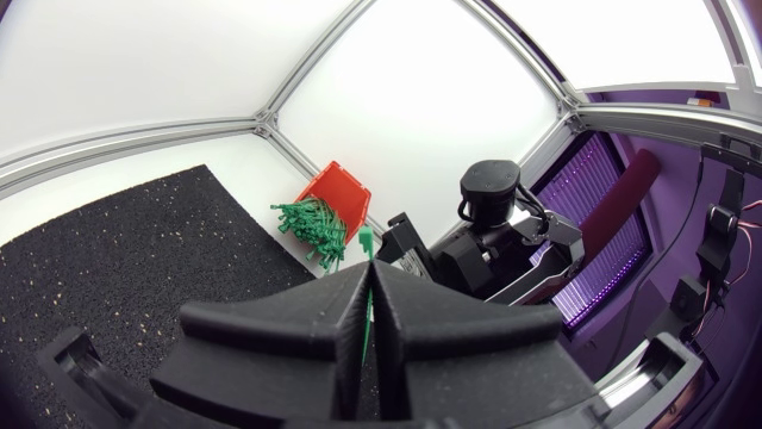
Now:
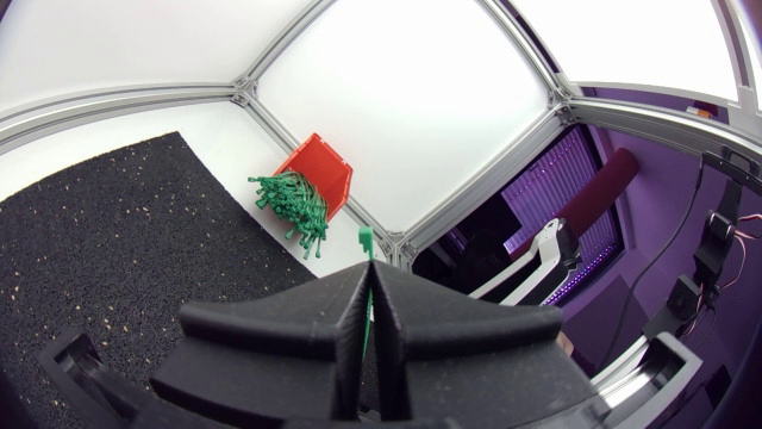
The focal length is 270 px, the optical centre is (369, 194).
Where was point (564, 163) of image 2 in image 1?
[588, 171]
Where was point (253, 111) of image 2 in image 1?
[274, 141]
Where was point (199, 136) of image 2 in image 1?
[225, 167]
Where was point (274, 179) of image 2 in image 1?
[294, 206]
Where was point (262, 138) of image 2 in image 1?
[285, 168]
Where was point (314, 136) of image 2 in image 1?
[333, 164]
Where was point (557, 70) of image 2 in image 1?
[563, 79]
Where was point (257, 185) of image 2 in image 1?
[279, 211]
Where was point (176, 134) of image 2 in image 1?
[204, 166]
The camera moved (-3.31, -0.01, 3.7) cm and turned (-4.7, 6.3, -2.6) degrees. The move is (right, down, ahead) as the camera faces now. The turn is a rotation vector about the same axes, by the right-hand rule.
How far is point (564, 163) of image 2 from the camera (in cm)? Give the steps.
Same point in image 1: (588, 171)
Lens distortion: too large to triangulate
Depth ≈ 235.7 cm
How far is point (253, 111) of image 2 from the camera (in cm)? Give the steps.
Same point in image 1: (274, 141)
Lens distortion: too large to triangulate
Depth ≈ 73.3 cm
